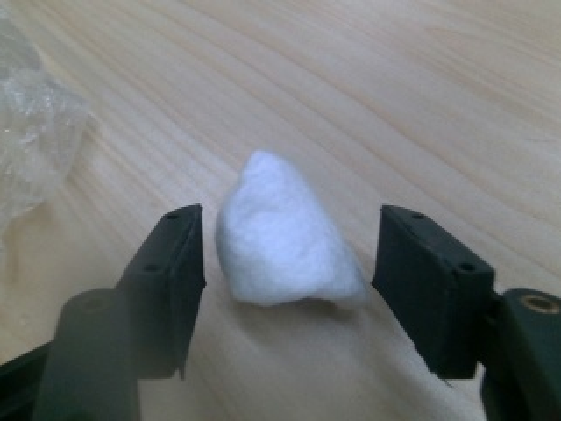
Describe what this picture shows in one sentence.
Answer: A soft white wad sits on a pale wooden surface between two black gripper fingers, with some crumpled clear plastic at the left edge.
The point at (16, 214) is how far from the white cotton wad seen at (284, 232)? In cm, please.
Answer: 10.7 cm.
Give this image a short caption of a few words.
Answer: White wad between gripper fingers
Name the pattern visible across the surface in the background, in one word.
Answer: Woodgrain
